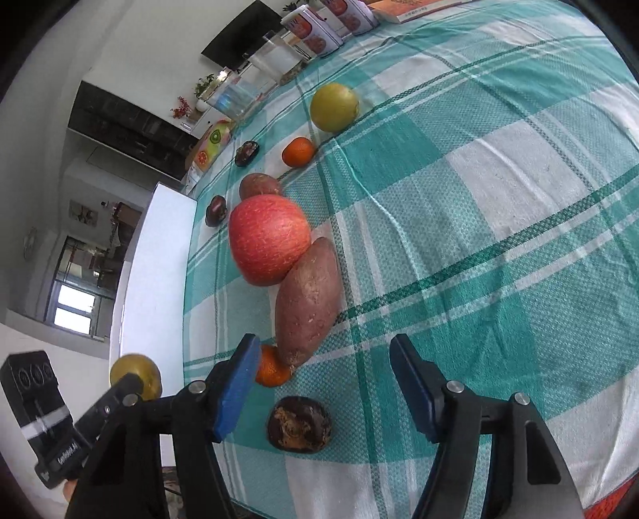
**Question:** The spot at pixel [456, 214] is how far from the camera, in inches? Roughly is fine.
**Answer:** about 5 inches

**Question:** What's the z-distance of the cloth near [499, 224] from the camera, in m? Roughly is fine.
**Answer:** about 0.11 meters

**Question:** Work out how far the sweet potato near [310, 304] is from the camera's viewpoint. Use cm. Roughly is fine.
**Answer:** about 14 centimeters

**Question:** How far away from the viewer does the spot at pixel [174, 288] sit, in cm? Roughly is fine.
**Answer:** about 34 centimeters

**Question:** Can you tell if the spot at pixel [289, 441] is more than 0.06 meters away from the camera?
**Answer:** yes

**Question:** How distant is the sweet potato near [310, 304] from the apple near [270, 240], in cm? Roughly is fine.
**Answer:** about 5 centimeters

